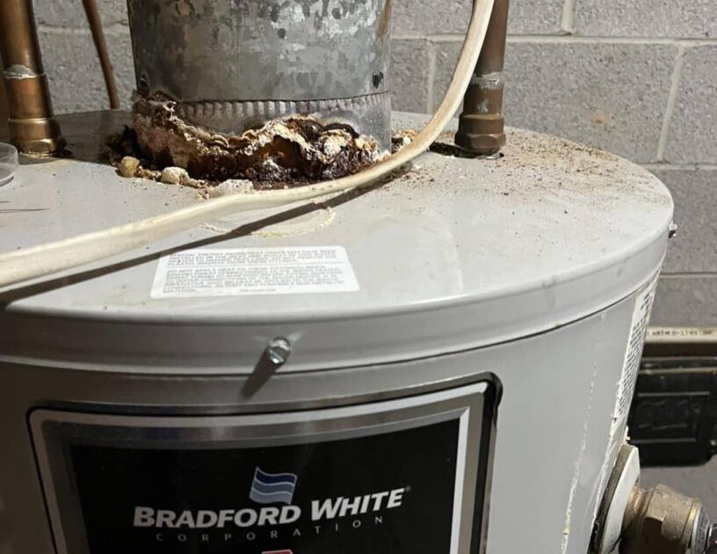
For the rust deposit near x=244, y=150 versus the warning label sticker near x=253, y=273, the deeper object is the rust deposit.
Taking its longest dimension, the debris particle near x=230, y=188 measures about 2.2cm.
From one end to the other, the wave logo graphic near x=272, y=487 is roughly 1.7cm.
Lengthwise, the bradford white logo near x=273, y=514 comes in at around 10.2cm.
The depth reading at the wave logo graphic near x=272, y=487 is 40.2cm.
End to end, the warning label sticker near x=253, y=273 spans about 7.5cm.
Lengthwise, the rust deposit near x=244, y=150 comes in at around 12.8cm.
